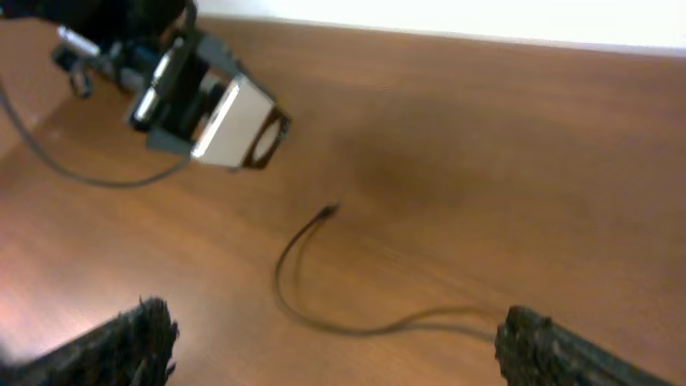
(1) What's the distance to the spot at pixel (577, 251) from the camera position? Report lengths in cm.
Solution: The depth is 35.5 cm.
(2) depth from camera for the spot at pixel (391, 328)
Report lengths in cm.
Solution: Estimated at 36.2 cm.
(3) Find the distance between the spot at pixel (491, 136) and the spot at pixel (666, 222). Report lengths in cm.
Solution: Somewhere around 20.0 cm.
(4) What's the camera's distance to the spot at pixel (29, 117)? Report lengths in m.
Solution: It's roughly 0.761 m from the lens.
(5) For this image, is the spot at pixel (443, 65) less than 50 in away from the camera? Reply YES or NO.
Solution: YES.
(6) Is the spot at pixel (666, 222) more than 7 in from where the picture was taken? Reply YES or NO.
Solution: YES.
